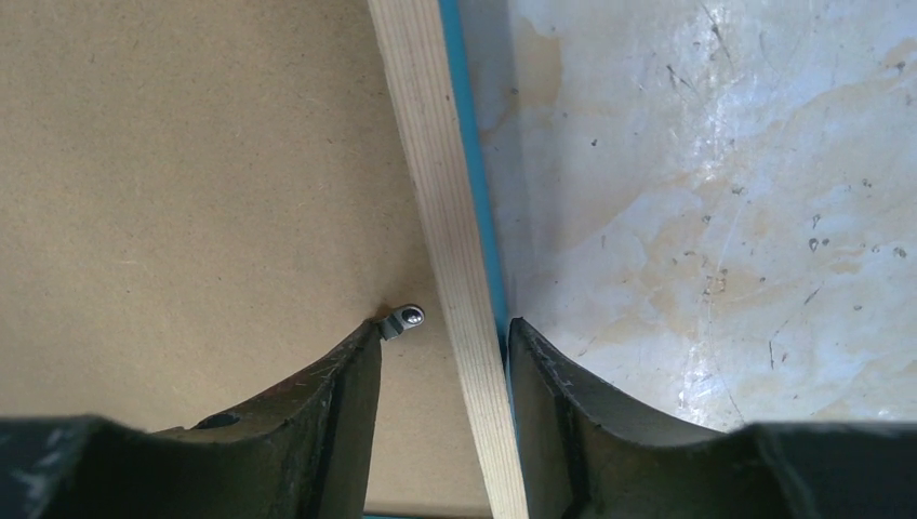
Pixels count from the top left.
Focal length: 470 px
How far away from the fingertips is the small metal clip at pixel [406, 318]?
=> About 1.4 cm.
